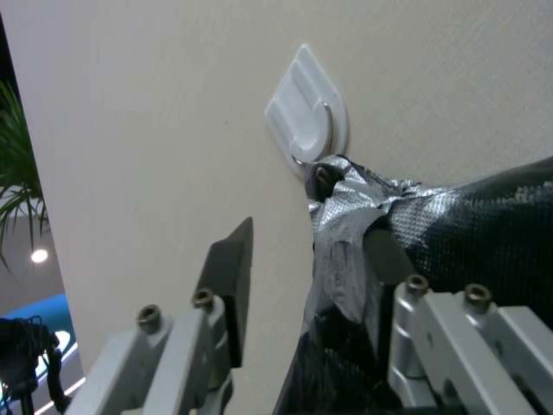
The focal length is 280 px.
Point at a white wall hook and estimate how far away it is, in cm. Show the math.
Position in the image: (307, 114)
Edges: (270, 130), (338, 91)
Size in the image = √((338 - 270)² + (130 - 91)²) = 78 px
Actual size ≈ 4.5 cm
Distance = focal length · actual size / size in the image = 280 · 4.5 / 78 = 16.2 cm
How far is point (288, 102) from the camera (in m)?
0.158
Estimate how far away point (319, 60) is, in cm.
14.4
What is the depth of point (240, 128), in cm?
19.0
